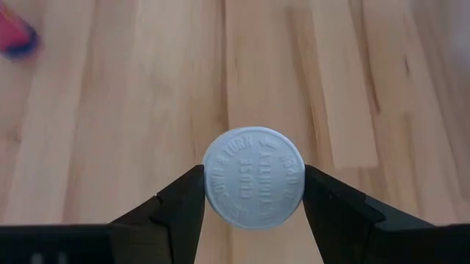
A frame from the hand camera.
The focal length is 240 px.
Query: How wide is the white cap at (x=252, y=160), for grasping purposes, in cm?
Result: 4.0 cm
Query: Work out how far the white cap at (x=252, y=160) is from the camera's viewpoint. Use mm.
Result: 95 mm
